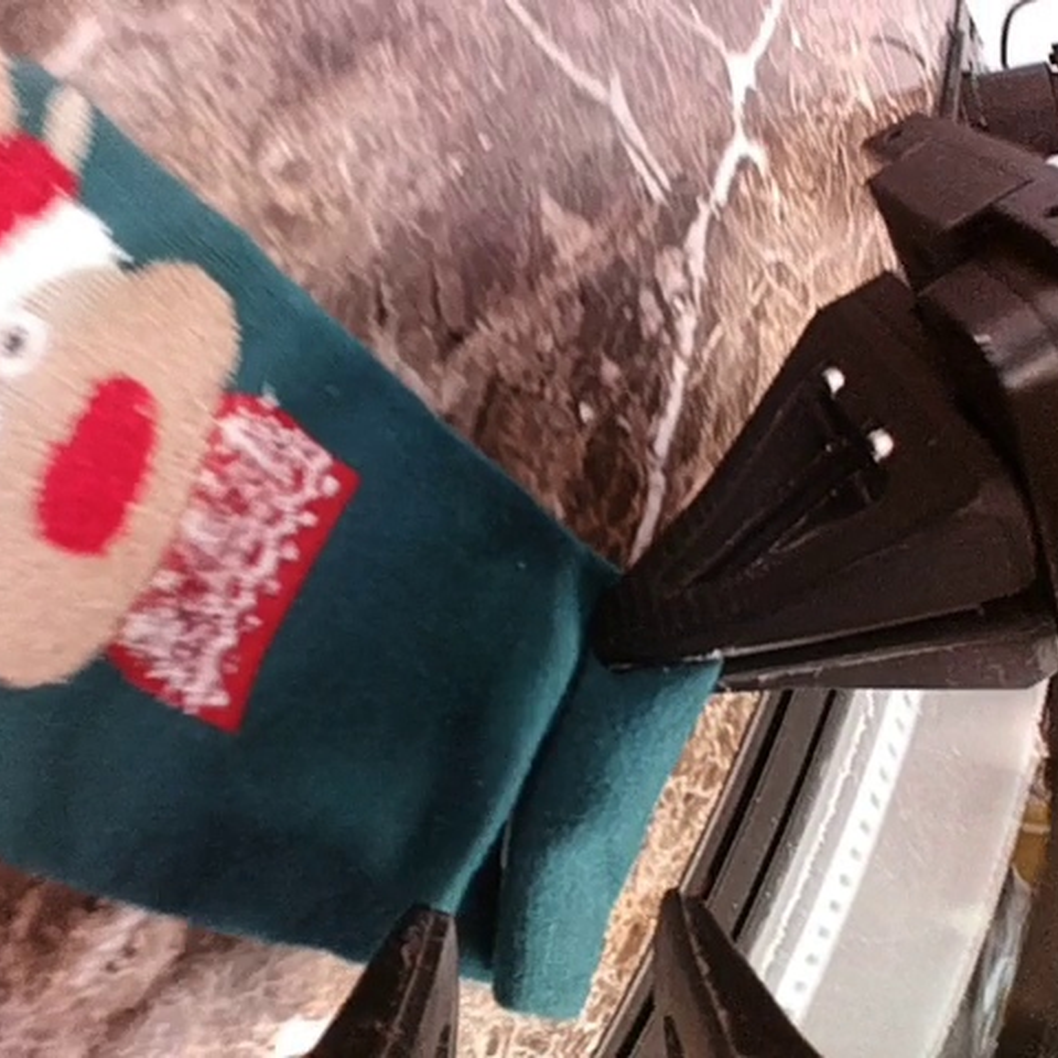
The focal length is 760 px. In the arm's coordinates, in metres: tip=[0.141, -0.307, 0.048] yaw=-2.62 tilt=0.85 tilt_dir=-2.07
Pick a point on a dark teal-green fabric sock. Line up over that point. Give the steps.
Dark teal-green fabric sock: pixel (221, 651)
Going straight down, the gripper lands at: (419, 856)
Gap right in the image ≈ -0.030 m
Gap up in the image ≈ 0.037 m
Image right, in the arm's axes = (cos(yaw), sin(yaw)) = (cos(-2.62), sin(-2.62)) = (-0.867, -0.498)
Image up, in the arm's axes = (-sin(yaw), cos(yaw)) = (0.498, -0.867)
Move = gap right × image right + gap up × image up = -0.030 × (-0.867, -0.498) + 0.037 × (0.498, -0.867) = (0.044, -0.017) m
Target = tip + move = (0.141, -0.307) + (0.044, -0.017) = (0.185, -0.324) m
Length of the move = √(0.044² + (-0.017)²) = 0.047 m
Already lined up (within 0.02 m)? 0.047 ≥ 0.02, so no
